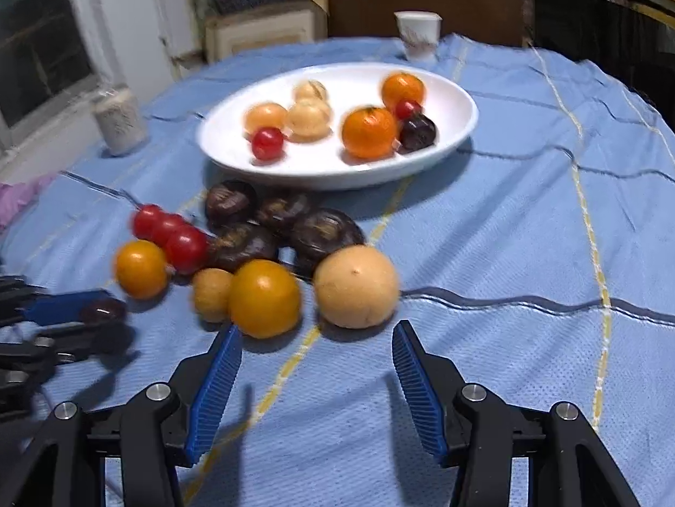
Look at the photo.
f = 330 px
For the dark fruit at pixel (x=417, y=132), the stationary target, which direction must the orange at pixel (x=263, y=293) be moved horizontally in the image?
right
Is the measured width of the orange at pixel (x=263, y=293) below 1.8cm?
no
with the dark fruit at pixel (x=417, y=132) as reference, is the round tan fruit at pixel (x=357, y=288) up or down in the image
down
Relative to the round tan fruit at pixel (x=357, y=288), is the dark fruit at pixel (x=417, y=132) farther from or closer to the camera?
farther
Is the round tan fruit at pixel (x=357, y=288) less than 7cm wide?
yes
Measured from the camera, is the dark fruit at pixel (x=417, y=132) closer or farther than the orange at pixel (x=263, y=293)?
farther
